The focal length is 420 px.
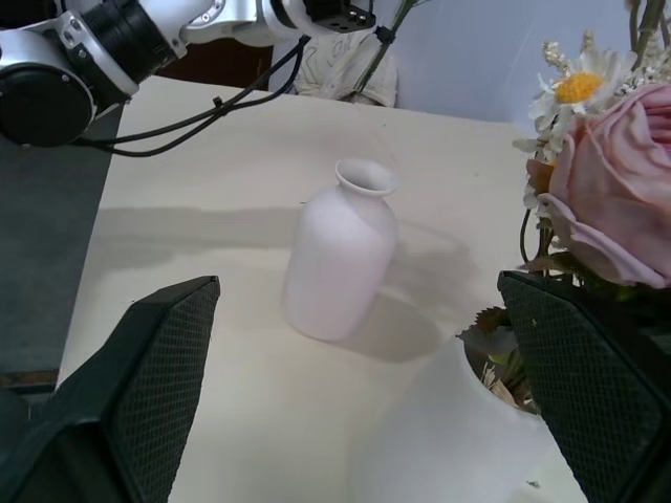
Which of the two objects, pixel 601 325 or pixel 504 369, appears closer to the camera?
pixel 601 325

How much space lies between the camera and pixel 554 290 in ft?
0.278

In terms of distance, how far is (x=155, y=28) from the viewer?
28.1 centimetres

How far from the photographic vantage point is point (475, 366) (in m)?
0.192

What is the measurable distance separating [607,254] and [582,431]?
0.063 m

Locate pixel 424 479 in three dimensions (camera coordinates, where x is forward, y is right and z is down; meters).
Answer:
(0.213, 0.050, 0.119)

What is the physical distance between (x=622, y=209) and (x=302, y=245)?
21.9cm

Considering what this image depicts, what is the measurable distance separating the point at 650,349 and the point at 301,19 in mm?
294

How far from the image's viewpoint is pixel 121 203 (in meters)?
0.413

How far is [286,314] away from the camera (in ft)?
1.151

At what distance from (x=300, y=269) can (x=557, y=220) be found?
0.210m

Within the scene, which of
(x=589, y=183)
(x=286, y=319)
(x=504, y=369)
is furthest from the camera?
(x=286, y=319)

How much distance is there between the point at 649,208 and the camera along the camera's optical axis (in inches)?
4.24

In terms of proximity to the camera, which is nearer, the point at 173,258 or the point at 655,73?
the point at 655,73

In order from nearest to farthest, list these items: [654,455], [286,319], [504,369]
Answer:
[654,455], [504,369], [286,319]

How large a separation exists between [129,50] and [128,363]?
28.9 centimetres

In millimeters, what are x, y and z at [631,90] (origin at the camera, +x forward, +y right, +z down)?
(126, 93, -49)

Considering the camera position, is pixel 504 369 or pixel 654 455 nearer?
pixel 654 455

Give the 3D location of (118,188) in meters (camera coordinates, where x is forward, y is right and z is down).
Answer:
(0.428, -0.217, -0.064)

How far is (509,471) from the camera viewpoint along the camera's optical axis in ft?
0.622

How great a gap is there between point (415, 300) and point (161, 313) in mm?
351

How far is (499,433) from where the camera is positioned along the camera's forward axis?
176mm

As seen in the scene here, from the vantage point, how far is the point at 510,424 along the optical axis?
17.2cm
